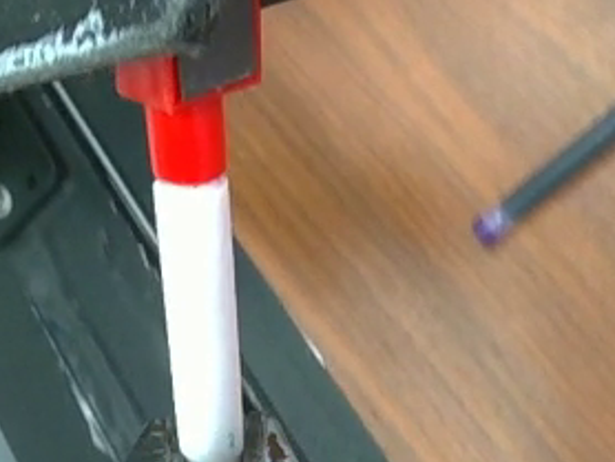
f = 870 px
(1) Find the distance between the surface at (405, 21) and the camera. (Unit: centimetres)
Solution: approximately 34.4 cm
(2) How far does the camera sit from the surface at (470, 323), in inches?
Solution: approximately 12.3 in
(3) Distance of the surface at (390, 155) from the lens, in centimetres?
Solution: approximately 33.7 cm
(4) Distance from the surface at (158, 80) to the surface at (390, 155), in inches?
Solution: approximately 9.9 in
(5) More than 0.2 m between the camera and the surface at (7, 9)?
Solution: no
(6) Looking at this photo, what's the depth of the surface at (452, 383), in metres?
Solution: approximately 0.311 m
